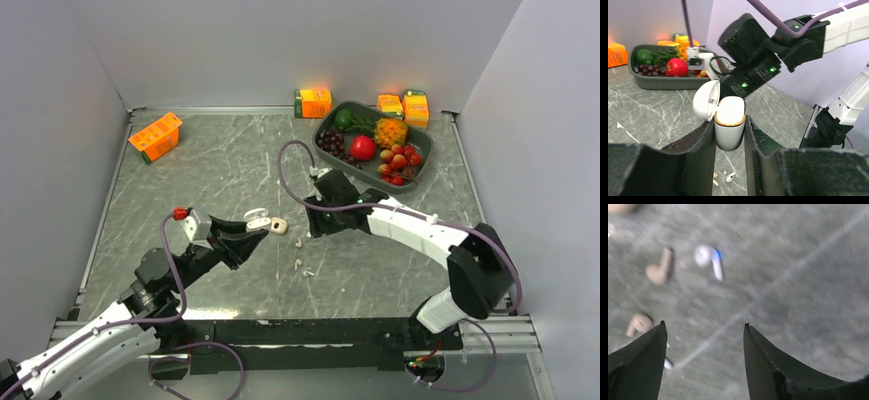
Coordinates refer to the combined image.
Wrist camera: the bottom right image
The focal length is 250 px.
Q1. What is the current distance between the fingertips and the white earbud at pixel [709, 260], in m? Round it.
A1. 0.07 m

